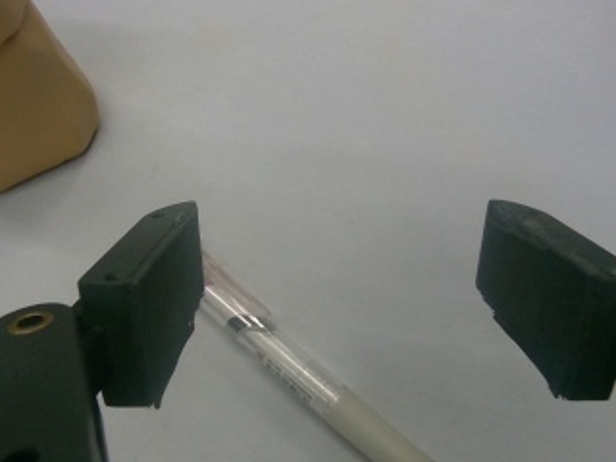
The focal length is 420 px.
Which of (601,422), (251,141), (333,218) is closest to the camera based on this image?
(601,422)

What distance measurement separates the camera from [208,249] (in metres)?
0.163

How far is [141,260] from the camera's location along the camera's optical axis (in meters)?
0.076

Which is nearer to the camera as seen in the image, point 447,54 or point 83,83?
point 83,83

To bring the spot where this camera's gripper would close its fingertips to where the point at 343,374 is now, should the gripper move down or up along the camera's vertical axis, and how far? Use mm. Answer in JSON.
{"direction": "down", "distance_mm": 39}

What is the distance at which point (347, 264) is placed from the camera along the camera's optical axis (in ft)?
0.516

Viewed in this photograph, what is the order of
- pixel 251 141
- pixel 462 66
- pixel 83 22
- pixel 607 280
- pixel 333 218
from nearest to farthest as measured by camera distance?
pixel 607 280 → pixel 333 218 → pixel 251 141 → pixel 462 66 → pixel 83 22

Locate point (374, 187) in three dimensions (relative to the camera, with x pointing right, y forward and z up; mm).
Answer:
(28, 176, 18)

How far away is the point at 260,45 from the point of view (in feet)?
0.744

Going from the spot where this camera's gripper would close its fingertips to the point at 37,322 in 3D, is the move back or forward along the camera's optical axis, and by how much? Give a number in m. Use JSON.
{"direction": "back", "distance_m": 0.043}

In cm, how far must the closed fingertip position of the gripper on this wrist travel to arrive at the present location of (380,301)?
4.4

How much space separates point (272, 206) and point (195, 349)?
0.063m

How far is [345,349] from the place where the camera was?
141 millimetres

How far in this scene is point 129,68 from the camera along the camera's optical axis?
0.220m

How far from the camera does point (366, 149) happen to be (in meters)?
0.187

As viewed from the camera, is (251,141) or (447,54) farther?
(447,54)

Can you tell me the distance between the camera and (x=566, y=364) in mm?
75

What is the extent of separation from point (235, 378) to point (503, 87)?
0.182 m

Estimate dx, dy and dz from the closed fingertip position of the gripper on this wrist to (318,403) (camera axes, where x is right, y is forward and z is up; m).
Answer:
(-0.006, 0.020, -0.046)

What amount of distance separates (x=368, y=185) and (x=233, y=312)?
0.076m

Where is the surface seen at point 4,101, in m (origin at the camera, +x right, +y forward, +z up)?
(-0.110, 0.151, 0.047)

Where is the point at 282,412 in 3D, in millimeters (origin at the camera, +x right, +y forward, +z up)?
(-8, 132, -58)

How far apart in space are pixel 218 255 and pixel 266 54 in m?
0.121

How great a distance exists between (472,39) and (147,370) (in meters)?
0.231

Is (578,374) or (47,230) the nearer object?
(578,374)

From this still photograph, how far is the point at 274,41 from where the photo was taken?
22.8cm

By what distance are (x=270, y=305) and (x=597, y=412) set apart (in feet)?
0.362
